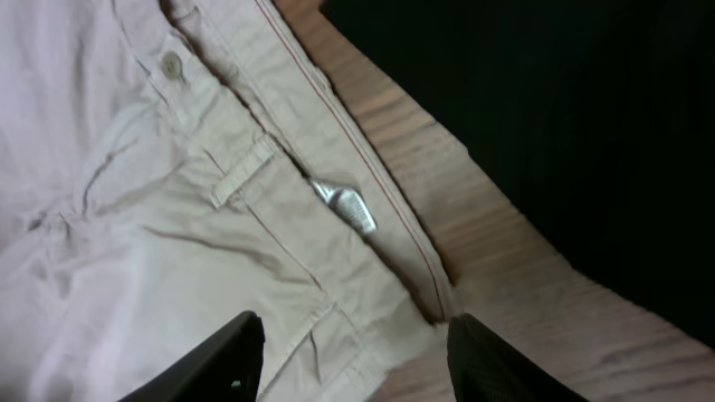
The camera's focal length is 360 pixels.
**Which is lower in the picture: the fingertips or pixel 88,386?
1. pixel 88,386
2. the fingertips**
1

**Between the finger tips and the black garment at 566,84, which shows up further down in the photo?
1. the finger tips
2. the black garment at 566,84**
1

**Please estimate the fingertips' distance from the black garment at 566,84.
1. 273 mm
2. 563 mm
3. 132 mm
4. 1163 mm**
3

